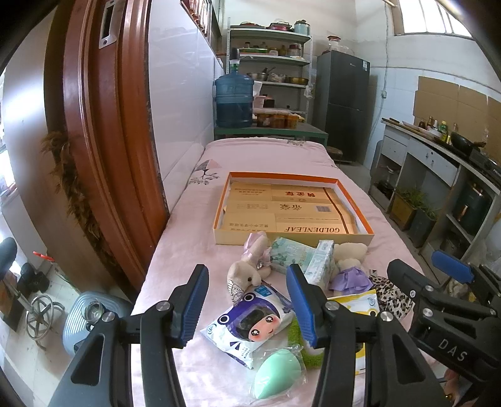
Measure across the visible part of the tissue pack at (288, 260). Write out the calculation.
Real size ≈ 5.4 cm
Edges: (284, 274), (295, 241)
Apparent size = √((295 - 284)² + (274 - 241)²) = 35 px
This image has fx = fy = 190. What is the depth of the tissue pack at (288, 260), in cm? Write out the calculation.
Distance = focal length × real size / apparent size = 190 × 5.4 / 35 = 29.3 cm
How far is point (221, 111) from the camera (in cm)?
117.8
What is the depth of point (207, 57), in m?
0.737
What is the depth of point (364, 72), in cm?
151.4
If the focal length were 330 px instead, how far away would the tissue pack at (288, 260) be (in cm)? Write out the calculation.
Distance = focal length × real size / apparent size = 330 × 5.4 / 35 = 50.9 cm
